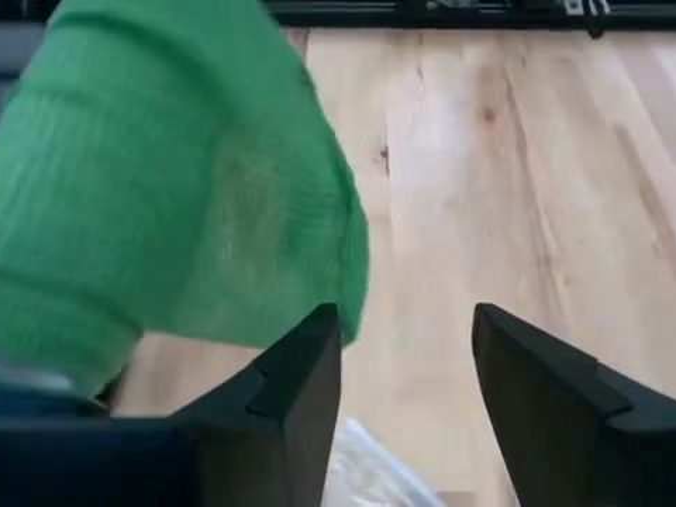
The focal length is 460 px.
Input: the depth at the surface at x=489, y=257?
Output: About 352 millimeters.
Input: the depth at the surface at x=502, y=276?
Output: About 342 millimeters.
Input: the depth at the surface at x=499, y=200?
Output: About 382 millimeters.
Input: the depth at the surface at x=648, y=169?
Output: About 393 millimeters.
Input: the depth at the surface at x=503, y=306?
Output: About 329 millimeters.
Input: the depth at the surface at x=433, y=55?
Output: About 497 millimeters.
